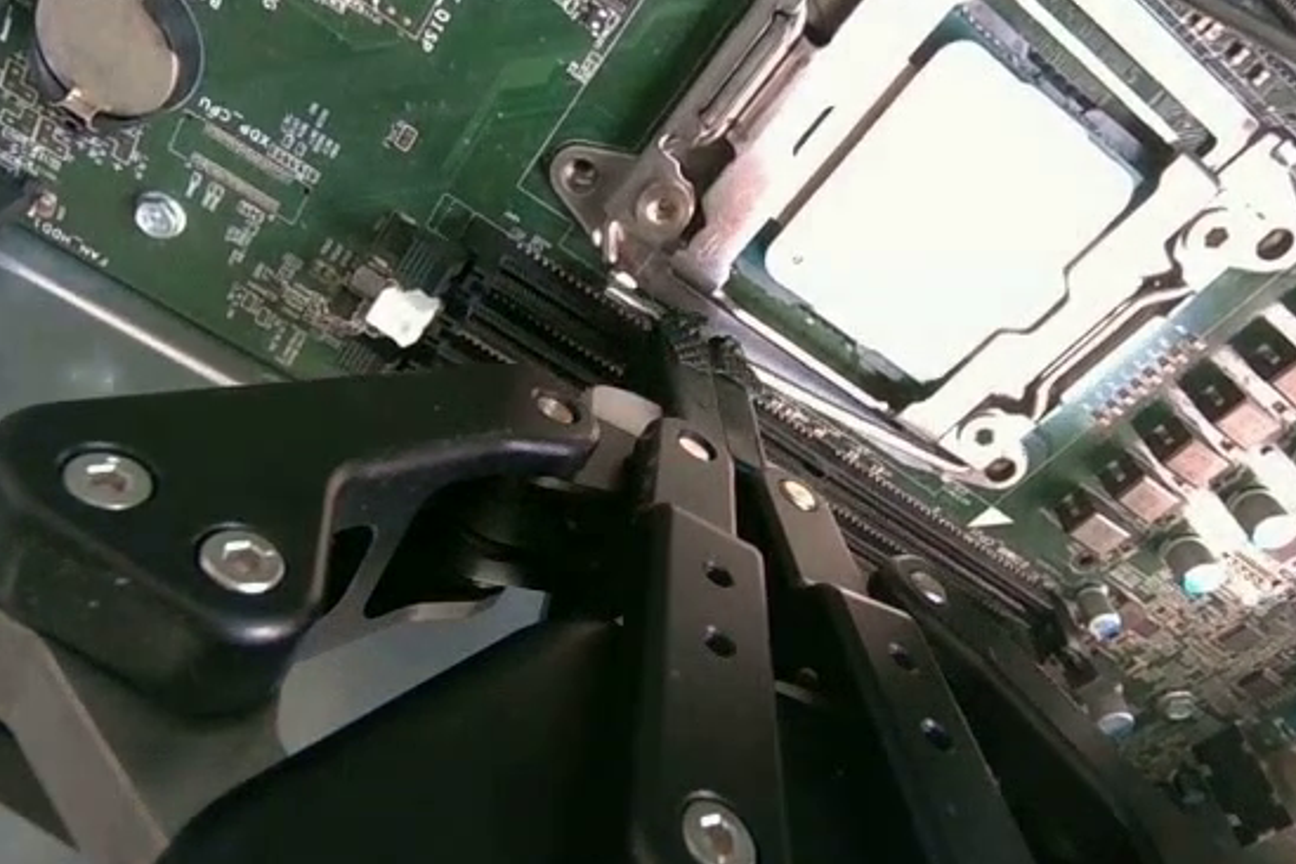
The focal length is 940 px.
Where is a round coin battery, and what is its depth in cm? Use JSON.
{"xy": [105, 46], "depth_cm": 13.2}
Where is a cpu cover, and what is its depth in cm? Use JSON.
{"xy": [813, 5], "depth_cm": 12.6}
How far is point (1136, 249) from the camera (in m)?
0.141
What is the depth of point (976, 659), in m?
0.106
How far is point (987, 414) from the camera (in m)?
0.160
